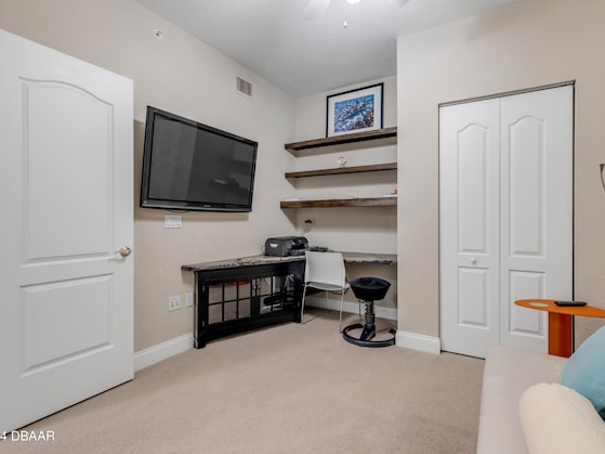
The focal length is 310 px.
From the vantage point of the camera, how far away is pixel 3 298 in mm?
1681

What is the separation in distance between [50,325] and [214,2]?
2.47 meters

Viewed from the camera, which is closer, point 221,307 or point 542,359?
point 542,359

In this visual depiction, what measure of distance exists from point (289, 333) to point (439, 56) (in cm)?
289

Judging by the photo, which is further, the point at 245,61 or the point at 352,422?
the point at 245,61

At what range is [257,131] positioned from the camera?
361 centimetres

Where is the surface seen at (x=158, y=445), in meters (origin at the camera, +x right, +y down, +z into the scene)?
(-0.71, 1.08, 1.57)

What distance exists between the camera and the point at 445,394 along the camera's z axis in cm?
198

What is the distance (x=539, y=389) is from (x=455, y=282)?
1794 millimetres

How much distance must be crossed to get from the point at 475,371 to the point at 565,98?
2.11 metres

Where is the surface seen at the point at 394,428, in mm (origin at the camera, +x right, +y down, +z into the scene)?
(499, 1085, 1668)

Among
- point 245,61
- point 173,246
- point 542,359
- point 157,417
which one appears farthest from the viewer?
point 245,61

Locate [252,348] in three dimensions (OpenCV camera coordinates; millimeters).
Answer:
(-435, 1072, 2780)

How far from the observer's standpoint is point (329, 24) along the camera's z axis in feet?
8.62

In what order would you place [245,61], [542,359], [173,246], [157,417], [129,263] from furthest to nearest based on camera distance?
[245,61] → [173,246] → [129,263] → [157,417] → [542,359]

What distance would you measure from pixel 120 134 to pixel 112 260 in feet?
2.78

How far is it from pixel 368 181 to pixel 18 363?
3343mm

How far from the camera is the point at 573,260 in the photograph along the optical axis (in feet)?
7.16

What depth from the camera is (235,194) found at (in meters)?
3.23

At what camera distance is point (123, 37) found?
237 centimetres

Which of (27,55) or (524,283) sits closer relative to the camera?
(27,55)

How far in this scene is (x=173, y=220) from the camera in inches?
107

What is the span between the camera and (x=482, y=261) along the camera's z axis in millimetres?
2511
